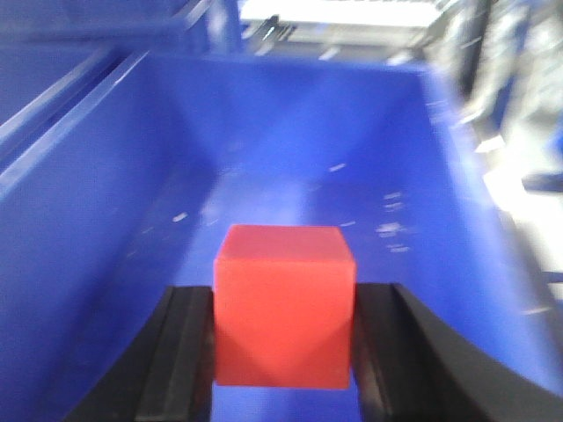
### Report the depth value at the red block seen at (284,308). Write numbers in words.
eleven centimetres

### Is the spot at pixel (369,280) nearer than 71 centimetres to the camera or not?
yep

### Kindly provide the distance between the spot at pixel (369,280) and the spot at pixel (307,252). Write numbers in words.
thirty-six centimetres

### depth check: the spot at pixel (262,102) vs the spot at pixel (307,252), which is farther
the spot at pixel (262,102)

### Tell me how far into the scene the spot at pixel (493,367) sits, measured from the camera. Write numbers in words.
seven centimetres

### Tell me how far into the scene the spot at pixel (130,247) sits, measured from the camera. Write numbers in words.
forty-nine centimetres

